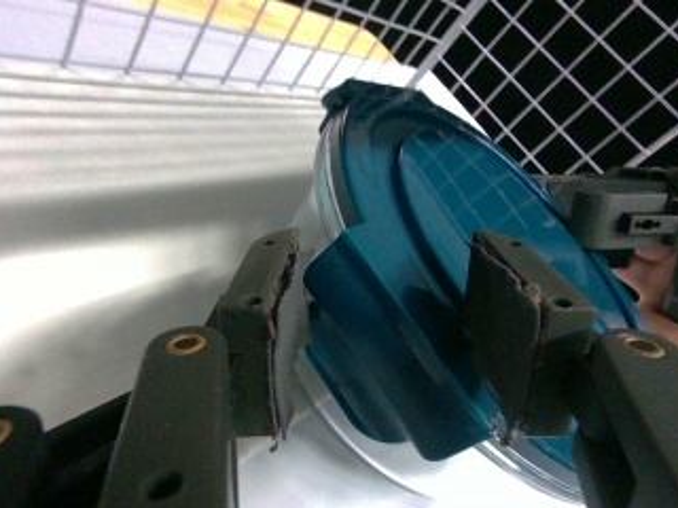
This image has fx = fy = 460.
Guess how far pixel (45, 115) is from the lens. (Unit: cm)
15.5 centimeters
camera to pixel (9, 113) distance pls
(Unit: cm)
14.7 centimeters
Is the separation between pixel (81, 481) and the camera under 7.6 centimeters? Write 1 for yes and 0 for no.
1
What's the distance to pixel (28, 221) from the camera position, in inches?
5.1 inches
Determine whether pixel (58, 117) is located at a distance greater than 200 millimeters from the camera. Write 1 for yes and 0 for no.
0
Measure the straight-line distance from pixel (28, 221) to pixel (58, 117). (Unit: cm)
4.8 centimeters
